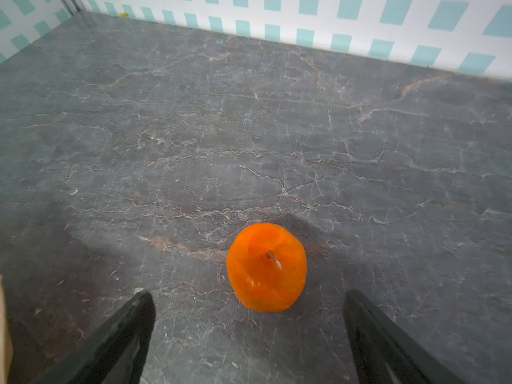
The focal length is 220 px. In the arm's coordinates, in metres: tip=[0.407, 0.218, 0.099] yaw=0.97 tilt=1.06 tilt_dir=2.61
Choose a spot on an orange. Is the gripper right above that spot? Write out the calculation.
Orange: at (265, 260)
Where the gripper would land: (258, 318)
Gap right in the picture ≈ 0.008 m
Gap up in the picture ≈ 0.029 m
Picture right, in the arm's axes = (cos(yaw), sin(yaw)) = (cos(0.97), sin(0.97)) = (0.565, 0.825)
Picture up, in the arm's axes = (-sin(yaw), cos(yaw)) = (-0.825, 0.565)
Move = gap right * picture right + gap up * picture up = 0.008 * (0.565, 0.825) + 0.029 * (-0.825, 0.565) = (-0.019, 0.023) m
Goal = tip + move = (0.407, 0.218) + (-0.019, 0.023) = (0.388, 0.241) m
Distance to move = sqrt((-0.019)^2 + 0.023^2) = 0.030 m
Lined up (within 0.02 m)? 0.030 >= 0.02, so no
